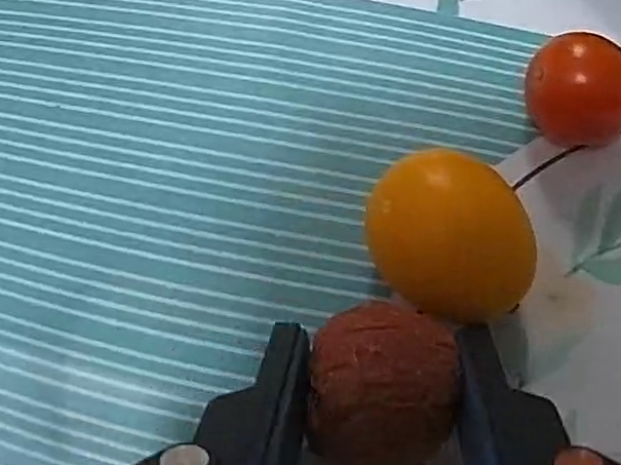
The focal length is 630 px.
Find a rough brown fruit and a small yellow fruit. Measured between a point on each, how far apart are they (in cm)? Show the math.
Rough brown fruit: pixel (385, 387), depth ≈ 10.3 cm
Small yellow fruit: pixel (450, 234), depth ≈ 11.4 cm
Gap in the image plane ≈ 2.8 cm
Depth gap = 11.4 − 10.3 = 1.1 cm
Distance = √(gap in the image plane² + depth gap²) = √(2.8² + 1.1²) = 3.0 cm
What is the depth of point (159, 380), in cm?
12.3
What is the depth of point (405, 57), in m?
0.164
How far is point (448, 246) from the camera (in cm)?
11.3
